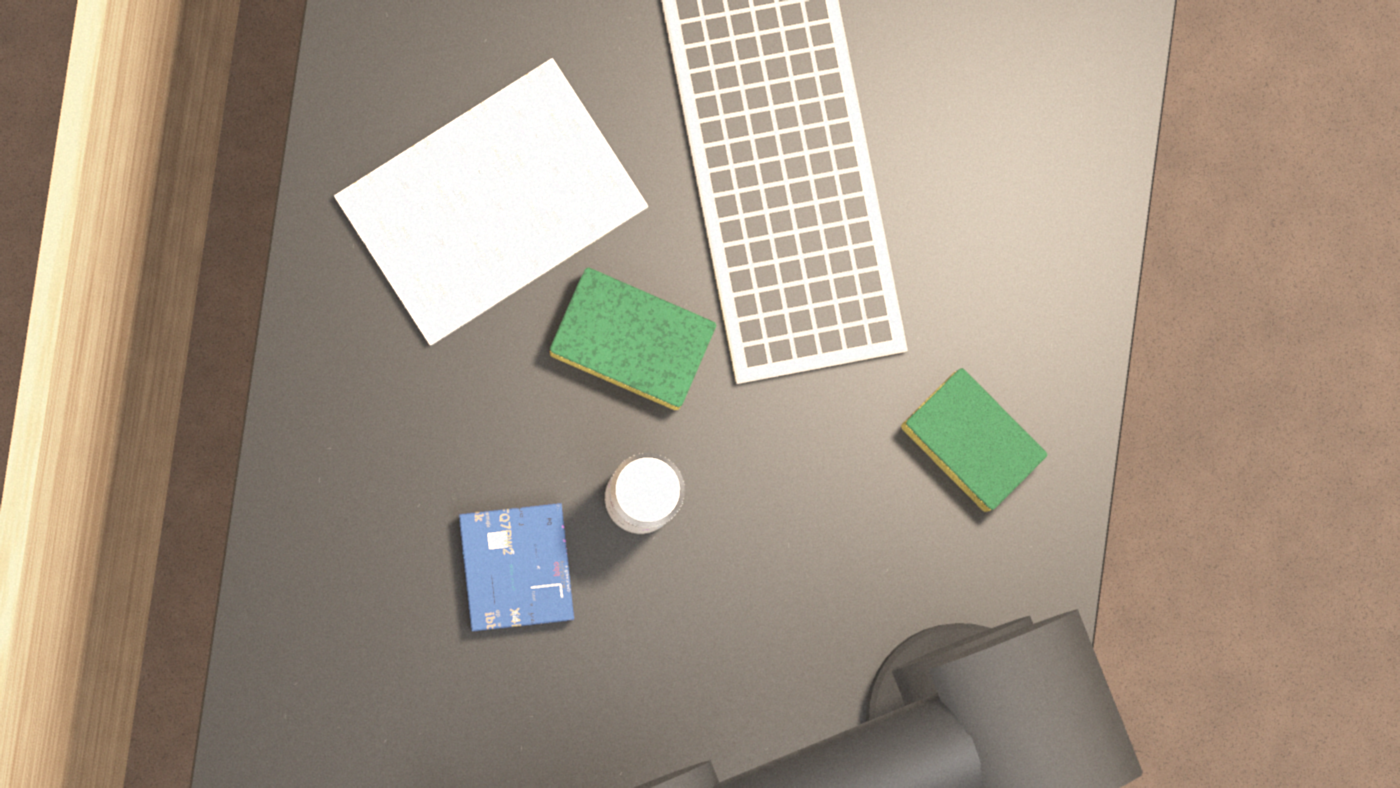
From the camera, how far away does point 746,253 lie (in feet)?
9.395

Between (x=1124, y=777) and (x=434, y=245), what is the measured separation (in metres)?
0.724

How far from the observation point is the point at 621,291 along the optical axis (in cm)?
283.5

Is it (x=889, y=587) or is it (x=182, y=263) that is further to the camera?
(x=182, y=263)

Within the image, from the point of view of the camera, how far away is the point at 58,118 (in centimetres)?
368.3

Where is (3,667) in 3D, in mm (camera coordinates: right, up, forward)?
(-480, -188, 2641)

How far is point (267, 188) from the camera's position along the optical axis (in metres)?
3.689

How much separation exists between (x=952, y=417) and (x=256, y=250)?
105.5 centimetres

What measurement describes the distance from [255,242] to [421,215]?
85.6 centimetres

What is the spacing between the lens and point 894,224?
9.476ft

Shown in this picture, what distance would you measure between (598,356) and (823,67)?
10.95 inches

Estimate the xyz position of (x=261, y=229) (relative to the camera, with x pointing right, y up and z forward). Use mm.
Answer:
(-421, 158, 3685)

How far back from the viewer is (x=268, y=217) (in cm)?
368.7

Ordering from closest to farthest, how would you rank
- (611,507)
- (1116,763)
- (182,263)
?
(1116,763) → (611,507) → (182,263)

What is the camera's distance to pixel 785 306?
2.865 metres

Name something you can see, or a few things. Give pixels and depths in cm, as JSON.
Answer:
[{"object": "box", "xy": [516, 567], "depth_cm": 282.9}, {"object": "keyboard", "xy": [784, 184], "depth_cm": 286.9}]

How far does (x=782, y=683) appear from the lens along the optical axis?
9.380 ft

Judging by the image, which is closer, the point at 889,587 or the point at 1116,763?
the point at 1116,763
